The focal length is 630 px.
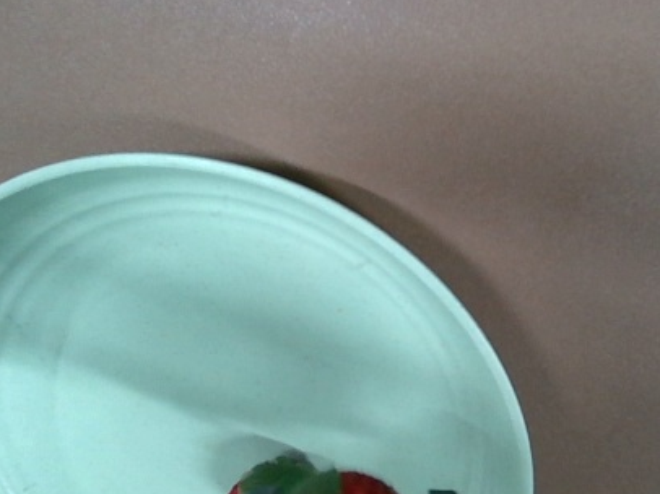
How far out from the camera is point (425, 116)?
17.0 cm

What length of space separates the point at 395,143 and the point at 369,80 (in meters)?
0.02

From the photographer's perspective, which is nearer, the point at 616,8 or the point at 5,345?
the point at 616,8

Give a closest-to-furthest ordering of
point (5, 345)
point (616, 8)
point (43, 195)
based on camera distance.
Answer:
point (616, 8)
point (43, 195)
point (5, 345)

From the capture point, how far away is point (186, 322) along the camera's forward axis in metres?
0.20

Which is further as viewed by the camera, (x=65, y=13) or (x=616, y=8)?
(x=65, y=13)

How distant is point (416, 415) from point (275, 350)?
4.8 cm

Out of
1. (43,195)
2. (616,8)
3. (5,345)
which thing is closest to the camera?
(616,8)

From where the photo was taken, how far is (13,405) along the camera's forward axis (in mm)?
217

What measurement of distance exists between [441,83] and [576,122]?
3.7 cm

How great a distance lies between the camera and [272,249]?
0.600ft

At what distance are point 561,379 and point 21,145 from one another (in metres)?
0.17

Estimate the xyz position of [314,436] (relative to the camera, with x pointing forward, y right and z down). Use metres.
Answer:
(0.201, -0.005, 0.061)

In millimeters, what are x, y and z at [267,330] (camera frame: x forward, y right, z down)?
(193, -19, 26)

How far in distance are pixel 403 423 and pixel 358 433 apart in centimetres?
1.5

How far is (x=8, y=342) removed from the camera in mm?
209

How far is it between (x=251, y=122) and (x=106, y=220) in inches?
1.98

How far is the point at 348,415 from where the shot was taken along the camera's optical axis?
196 mm

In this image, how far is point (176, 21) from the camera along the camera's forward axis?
0.17m

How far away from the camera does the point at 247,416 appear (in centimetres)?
20.4

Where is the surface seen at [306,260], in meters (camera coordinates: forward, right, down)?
(0.182, -0.006, 0.004)

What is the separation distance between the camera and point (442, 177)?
0.568ft
